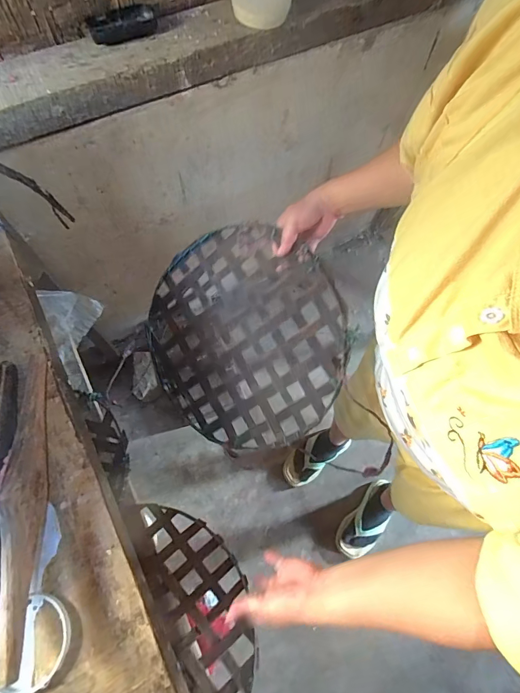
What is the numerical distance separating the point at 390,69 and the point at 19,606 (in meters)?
1.109

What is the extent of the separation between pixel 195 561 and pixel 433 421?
0.525m

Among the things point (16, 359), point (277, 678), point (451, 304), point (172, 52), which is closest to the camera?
point (451, 304)

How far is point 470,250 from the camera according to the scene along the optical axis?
0.841ft

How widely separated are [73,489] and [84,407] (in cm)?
33.6

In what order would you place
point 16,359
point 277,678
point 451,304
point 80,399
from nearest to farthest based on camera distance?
point 451,304
point 16,359
point 80,399
point 277,678

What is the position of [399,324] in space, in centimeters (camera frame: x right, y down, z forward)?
(12.0, -1.9, 33.1)

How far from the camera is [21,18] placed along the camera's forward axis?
0.532 meters

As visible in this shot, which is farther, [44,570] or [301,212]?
[301,212]

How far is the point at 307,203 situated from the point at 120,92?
361 millimetres

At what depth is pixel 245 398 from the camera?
628 mm

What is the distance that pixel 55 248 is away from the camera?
0.799 metres

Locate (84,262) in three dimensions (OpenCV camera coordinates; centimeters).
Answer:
(-41.9, -20.1, 88.4)

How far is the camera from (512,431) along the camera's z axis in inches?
9.67

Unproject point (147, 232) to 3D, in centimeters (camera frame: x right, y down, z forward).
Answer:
(-27.3, -27.5, 89.6)

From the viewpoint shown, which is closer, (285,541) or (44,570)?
(44,570)

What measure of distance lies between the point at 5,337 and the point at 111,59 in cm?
45.8

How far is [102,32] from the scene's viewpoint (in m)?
0.574

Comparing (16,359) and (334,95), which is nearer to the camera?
(16,359)

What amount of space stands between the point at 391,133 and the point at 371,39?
30.9 centimetres

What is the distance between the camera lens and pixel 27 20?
53.7 cm

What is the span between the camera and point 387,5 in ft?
2.311

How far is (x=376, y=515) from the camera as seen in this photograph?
1.107 meters
